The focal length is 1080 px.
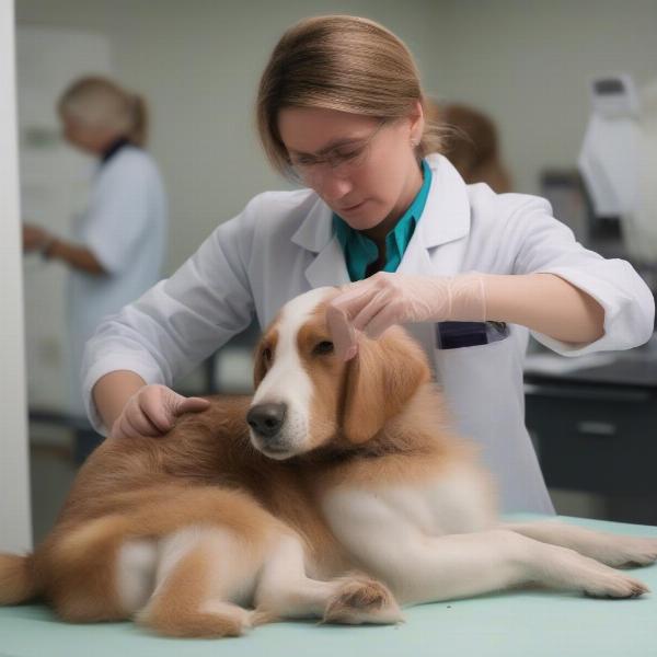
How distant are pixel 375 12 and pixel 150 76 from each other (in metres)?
0.94

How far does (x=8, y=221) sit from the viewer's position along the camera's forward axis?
83.9 inches

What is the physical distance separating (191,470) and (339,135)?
1.52 ft

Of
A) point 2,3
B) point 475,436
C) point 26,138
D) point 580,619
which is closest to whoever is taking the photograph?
point 580,619

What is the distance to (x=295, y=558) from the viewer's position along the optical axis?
1.14 metres

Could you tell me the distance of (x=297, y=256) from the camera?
1.62 m

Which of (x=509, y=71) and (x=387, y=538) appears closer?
(x=387, y=538)

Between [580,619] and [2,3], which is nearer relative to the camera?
[580,619]

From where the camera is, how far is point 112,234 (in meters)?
3.59

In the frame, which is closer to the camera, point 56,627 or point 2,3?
point 56,627

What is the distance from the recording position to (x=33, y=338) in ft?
11.9

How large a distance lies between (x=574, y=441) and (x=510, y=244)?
181 cm

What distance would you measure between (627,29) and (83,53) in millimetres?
1862

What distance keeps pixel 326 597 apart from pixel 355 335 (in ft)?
0.91

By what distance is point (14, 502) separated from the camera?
2.20 meters

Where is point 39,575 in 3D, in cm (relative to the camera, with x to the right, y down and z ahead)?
(-33, 28, 122)

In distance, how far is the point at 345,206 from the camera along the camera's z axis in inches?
56.9

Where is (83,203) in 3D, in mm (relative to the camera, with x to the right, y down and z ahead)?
(-816, -418, 3594)

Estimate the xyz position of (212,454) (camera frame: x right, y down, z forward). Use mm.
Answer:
(-133, 146, 1242)

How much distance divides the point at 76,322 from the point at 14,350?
4.69 ft

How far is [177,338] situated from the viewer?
171 cm

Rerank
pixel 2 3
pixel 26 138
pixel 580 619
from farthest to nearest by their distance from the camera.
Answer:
pixel 26 138 → pixel 2 3 → pixel 580 619

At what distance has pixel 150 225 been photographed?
3.64 metres
